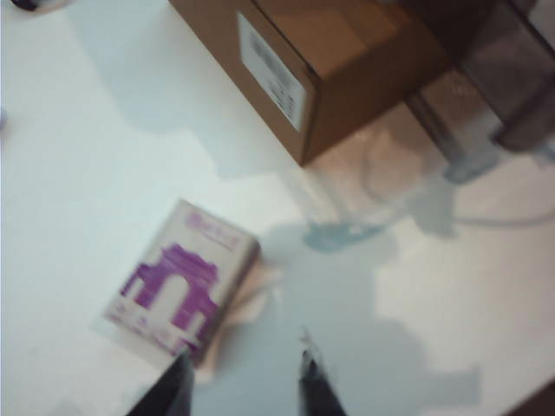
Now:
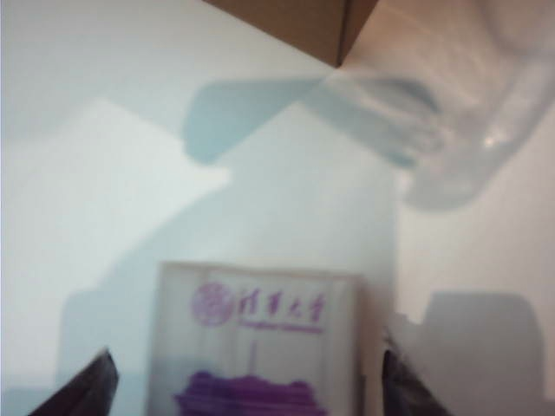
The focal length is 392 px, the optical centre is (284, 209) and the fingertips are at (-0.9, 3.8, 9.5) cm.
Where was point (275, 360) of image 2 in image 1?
[208, 252]
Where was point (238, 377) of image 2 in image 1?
[191, 252]
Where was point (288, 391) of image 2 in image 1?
[208, 266]
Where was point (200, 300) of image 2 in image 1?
[189, 217]
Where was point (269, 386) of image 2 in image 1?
[202, 260]
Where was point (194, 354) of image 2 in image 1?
[178, 236]
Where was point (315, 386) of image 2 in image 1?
[219, 269]
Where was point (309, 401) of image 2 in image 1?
[214, 273]
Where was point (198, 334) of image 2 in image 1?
[182, 229]
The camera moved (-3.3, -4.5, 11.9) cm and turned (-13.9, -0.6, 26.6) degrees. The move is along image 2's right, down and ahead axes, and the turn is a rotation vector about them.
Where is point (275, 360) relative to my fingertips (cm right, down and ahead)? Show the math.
In image 1: (208, 252)
Lens distortion: small
Without the rotation = (208, 252) rotated by (13.9, 0.6, -26.6) degrees = (218, 188)
Disparity in y = 188 - 360 = -172 px
Pixels from centre = 188 - 209 = -21 px
Depth = (focal length * move down - pixels from centre * move ahead) / disparity = (392 * (-4.5) - (-21) * 11.9) / (-172) = (-1764 - (-249.9)) / (-172) = -1514.1 / (-172) = 8.8 cm
Right of the camera = (x - centre x) * depth / focal length = (275 - 284) * 8.8 / 392 = -0.2 cm
Down from the camera = (y - centre y) * depth / focal length = (360 - 209) * 8.8 / 392 = 3.4 cm
From the fingertips = (right, down, depth) - fingertips = (-0.2, 3.4, 8.8) - (-0.9, 3.8, 9.5) = (0.7, -0.4, -0.7) cm
Between the fingers? yes
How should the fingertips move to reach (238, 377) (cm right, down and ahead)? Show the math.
In image 1: (191, 252)
Lens distortion: small
Without the rotation = (191, 252) rotated by (13.9, 0.6, -26.6) degrees = (203, 196)
Disparity in y = 196 - 377 = -181 px
Pixels from centre = 196 - 209 = -13 px
Depth = (focal length * move down - pixels from centre * move ahead) / disparity = (392 * (-4.5) - (-13) * 11.9) / (-181) = (-1764 - (-154.7)) / (-181) = -1609.3 / (-181) = 8.9 cm
Right of the camera = (x - centre x) * depth / focal length = (238 - 284) * 8.9 / 392 = -1.0 cm
Down from the camera = (y - centre y) * depth / focal length = (377 - 209) * 8.9 / 392 = 3.8 cm
From the fingertips = (right, down, depth) - fingertips = (-1.0, 3.8, 8.9) - (-0.9, 3.8, 9.5) = (-0.1, 0.0, -0.6) cm
Between the fingers? yes
